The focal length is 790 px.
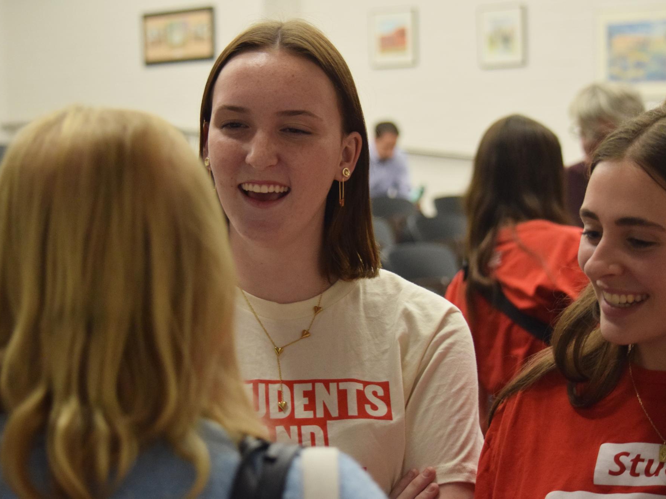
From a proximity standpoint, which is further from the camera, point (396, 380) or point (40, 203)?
point (396, 380)

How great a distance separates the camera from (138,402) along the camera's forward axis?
2.65 ft

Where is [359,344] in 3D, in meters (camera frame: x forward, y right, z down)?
(1.53, 0.05, 0.19)

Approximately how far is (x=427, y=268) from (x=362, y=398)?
3089 mm

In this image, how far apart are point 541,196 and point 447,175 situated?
7188mm

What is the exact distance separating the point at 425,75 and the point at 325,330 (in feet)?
28.2

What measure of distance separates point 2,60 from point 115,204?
1234cm

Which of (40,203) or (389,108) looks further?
(389,108)

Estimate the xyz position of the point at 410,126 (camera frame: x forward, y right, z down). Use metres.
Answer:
(9.94, 0.97, -1.55)

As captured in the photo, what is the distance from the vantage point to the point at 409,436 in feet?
4.89

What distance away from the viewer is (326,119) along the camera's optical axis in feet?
5.11

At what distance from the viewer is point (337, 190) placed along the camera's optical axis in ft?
5.57

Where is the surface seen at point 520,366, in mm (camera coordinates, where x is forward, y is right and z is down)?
(2092, 498, 311)

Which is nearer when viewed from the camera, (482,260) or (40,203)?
(40,203)

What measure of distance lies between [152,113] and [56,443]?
1.23 feet

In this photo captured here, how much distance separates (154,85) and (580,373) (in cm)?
1022

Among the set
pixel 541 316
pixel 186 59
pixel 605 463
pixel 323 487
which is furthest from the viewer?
pixel 186 59

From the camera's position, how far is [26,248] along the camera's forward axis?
2.67 ft

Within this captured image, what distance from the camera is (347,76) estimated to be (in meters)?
1.61

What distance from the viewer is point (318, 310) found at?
1.57 meters

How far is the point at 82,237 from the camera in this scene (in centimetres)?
81

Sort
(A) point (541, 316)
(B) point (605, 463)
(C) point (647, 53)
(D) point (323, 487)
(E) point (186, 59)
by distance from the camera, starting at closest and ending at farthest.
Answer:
(D) point (323, 487) → (B) point (605, 463) → (A) point (541, 316) → (C) point (647, 53) → (E) point (186, 59)

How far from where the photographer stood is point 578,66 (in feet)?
29.4
